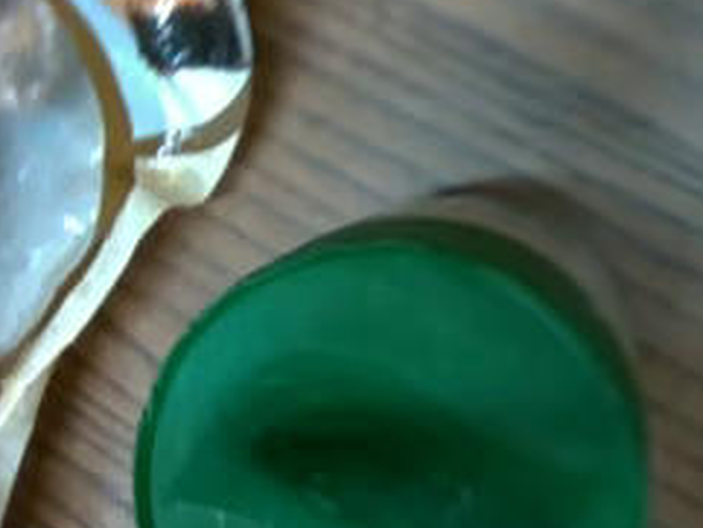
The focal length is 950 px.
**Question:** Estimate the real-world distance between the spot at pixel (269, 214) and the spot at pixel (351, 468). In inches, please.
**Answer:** 3.8

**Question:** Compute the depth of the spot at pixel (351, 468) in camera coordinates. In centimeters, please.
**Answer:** 12.0

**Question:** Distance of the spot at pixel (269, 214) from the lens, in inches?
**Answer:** 8.2

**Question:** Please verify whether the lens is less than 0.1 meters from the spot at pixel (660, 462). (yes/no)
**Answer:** no

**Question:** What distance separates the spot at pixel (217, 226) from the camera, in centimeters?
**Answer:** 21.2

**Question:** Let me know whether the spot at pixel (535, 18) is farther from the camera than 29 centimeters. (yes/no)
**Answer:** no

